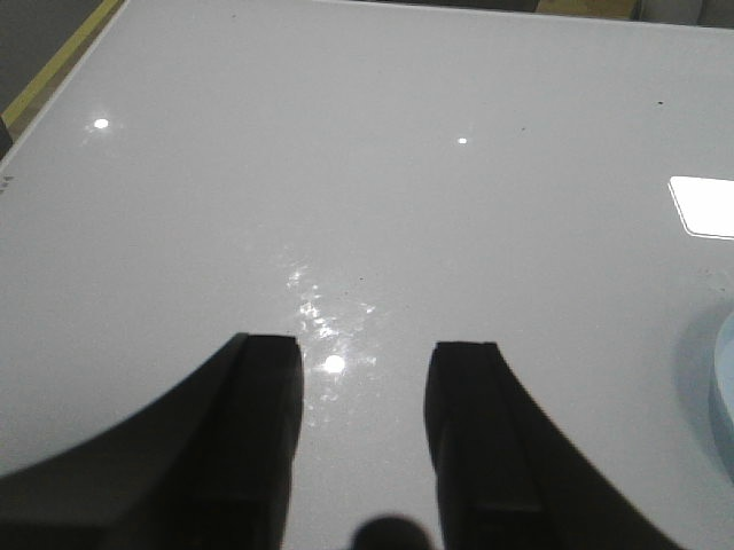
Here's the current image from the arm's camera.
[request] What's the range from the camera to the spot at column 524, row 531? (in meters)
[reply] 0.072 m
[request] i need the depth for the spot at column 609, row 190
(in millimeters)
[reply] 508 mm
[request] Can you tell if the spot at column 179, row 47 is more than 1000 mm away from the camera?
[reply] no
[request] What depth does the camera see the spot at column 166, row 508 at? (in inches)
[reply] 2.7 in
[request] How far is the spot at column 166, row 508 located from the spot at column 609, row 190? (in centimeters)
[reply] 50.8 cm
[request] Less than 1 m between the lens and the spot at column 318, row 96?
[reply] yes
